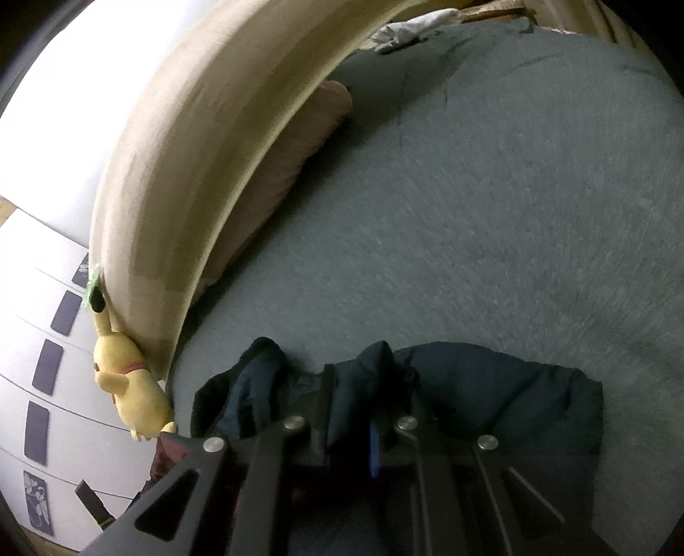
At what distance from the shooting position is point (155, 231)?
360 mm

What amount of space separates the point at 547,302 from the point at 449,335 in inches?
2.71

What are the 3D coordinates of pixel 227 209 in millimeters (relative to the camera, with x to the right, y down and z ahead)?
(-189, -140, 376)

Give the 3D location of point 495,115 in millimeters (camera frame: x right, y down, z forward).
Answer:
(158, -190, 191)

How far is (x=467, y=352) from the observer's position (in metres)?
0.131

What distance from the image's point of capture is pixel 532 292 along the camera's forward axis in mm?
131

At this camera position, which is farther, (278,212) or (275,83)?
(278,212)

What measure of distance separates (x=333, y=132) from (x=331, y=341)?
42.1 cm

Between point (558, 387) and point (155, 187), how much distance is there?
1.677 feet

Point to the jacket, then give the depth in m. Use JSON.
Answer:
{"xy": [491, 385], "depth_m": 0.111}

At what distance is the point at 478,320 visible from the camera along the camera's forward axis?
15.0 cm

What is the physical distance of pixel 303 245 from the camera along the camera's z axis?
33.2 centimetres

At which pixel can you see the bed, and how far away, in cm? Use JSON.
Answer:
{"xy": [513, 213], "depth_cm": 15.5}

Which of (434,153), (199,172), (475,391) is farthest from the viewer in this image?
(199,172)

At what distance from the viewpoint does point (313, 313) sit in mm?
262

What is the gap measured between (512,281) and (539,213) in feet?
0.189

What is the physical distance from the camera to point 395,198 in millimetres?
248

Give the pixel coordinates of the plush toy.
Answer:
(128,389)

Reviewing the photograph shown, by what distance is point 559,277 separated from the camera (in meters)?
0.120

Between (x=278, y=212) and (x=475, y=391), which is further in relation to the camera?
(x=278, y=212)
